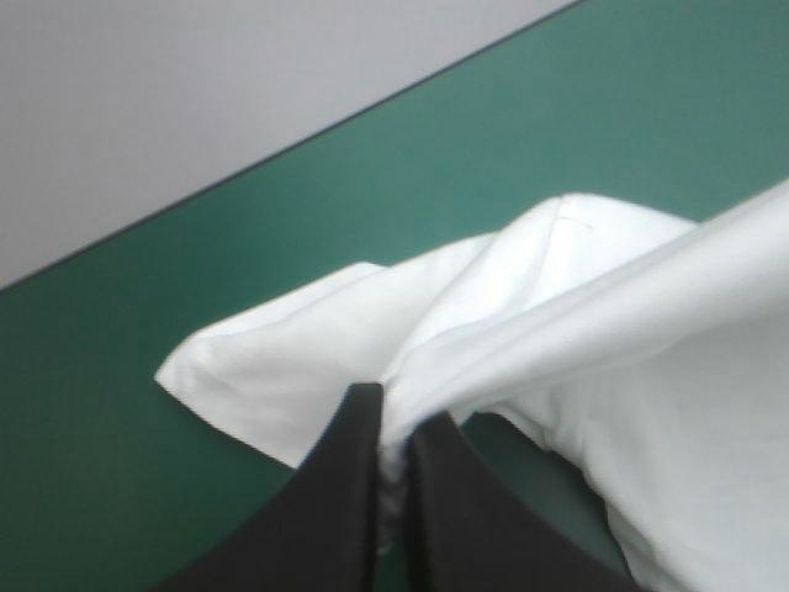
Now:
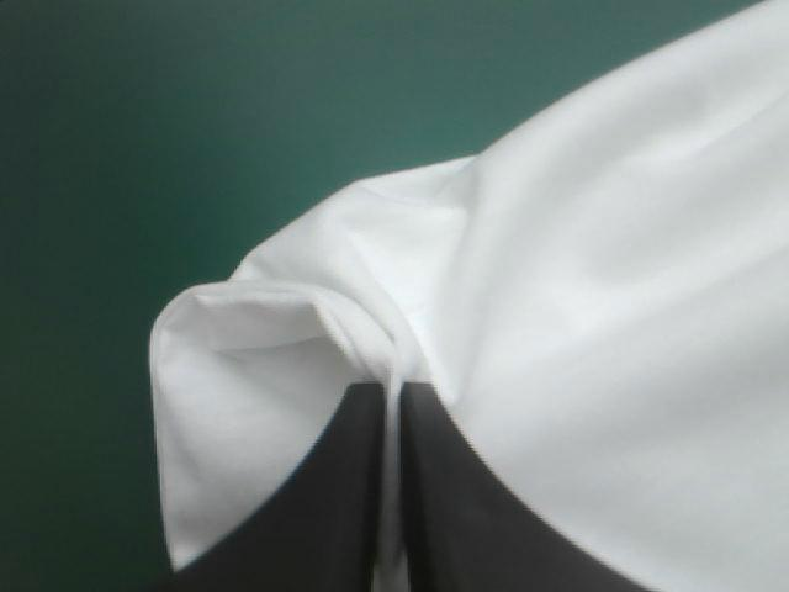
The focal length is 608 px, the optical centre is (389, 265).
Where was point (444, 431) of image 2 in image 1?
on the gripper
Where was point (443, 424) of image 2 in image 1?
on the gripper
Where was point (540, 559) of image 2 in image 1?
on the gripper
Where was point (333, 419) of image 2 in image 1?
on the gripper
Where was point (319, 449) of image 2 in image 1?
on the gripper
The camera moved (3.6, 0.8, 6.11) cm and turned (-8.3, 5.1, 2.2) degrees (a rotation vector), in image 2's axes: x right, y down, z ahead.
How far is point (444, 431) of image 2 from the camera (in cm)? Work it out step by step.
In image 1: it moves with the camera, so can't triangulate
Depth: about 9.5 cm
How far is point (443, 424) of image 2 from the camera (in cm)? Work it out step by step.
In image 1: it moves with the camera, so can't triangulate
Depth: about 9.7 cm
